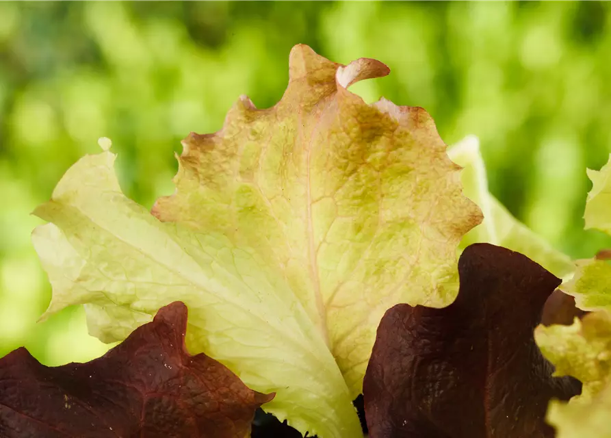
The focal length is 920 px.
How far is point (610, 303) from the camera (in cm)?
20.7
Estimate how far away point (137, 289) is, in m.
0.22
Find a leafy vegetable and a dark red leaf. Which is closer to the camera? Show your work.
Leafy vegetable: pixel (499, 215), depth ≈ 30.6 cm
Dark red leaf: pixel (560, 309), depth ≈ 24.3 cm
Depths: 24.3 < 30.6
Closer: dark red leaf
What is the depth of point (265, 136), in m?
0.22
